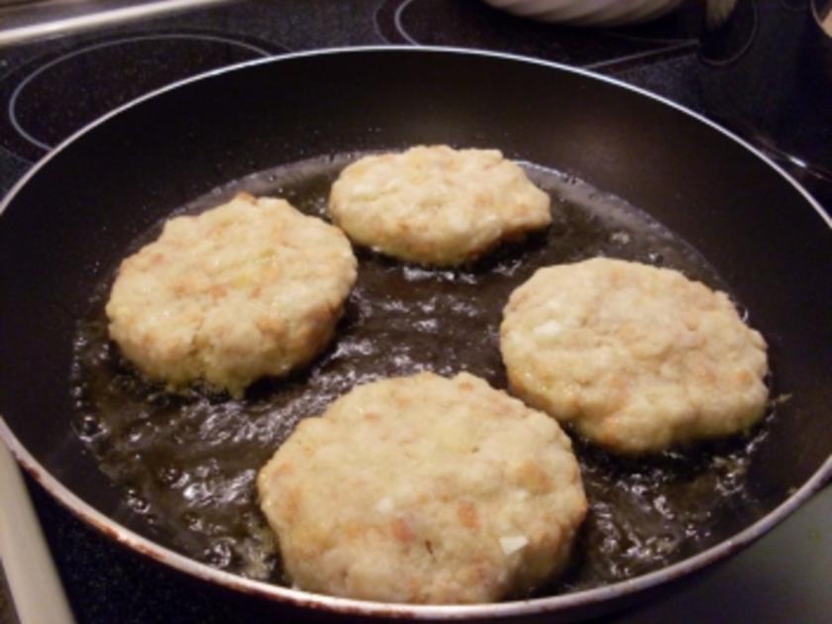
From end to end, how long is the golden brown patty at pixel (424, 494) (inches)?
3.7 in
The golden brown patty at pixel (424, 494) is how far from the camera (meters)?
0.397 m
